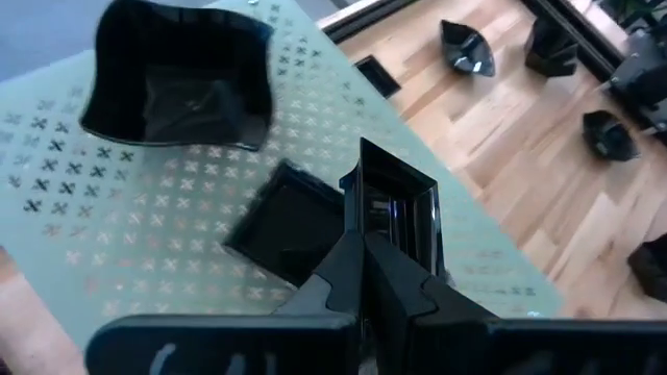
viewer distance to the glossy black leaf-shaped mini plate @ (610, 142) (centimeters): 51
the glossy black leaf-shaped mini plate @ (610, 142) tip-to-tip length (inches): 3
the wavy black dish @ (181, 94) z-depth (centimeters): 20
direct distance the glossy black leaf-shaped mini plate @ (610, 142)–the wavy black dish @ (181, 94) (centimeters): 60
